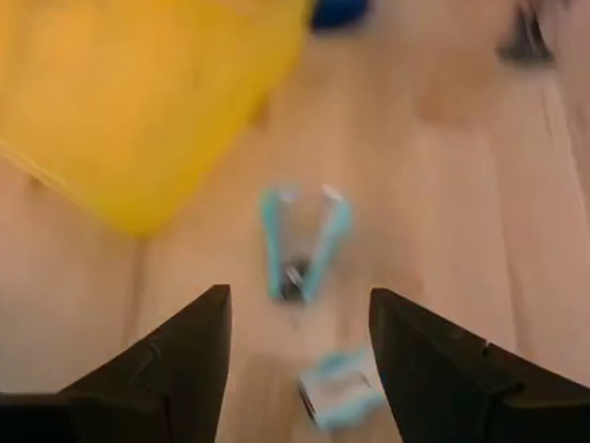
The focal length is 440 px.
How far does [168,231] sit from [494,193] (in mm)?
180

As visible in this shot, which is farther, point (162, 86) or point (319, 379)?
point (162, 86)

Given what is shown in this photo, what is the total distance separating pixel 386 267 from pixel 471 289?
4.3cm

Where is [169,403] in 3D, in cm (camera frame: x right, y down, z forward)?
(-1.8, 2.5, 5.9)

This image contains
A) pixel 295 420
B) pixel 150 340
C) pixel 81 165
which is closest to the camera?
pixel 150 340

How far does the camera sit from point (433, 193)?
0.247 metres

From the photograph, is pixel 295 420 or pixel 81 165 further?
pixel 81 165

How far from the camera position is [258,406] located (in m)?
0.197

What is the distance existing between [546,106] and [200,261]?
0.226m

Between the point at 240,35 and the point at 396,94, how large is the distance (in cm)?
10.8

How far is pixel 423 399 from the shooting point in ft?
0.260

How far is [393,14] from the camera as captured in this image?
11.86 inches

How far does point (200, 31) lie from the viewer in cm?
28.7

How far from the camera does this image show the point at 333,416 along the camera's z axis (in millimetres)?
189

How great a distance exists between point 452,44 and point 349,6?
0.074 meters

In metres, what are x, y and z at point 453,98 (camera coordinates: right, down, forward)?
(0.096, -0.075, 0.274)

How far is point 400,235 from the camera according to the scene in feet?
0.773

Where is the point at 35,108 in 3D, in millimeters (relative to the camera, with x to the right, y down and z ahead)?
(-160, -70, 256)

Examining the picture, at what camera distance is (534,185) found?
0.827 ft

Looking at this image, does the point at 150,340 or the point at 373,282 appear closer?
the point at 150,340

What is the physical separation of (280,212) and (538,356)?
5.65 inches

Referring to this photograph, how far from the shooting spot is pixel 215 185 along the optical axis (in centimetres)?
24.1

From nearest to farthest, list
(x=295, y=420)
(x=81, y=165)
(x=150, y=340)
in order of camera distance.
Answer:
(x=150, y=340), (x=295, y=420), (x=81, y=165)
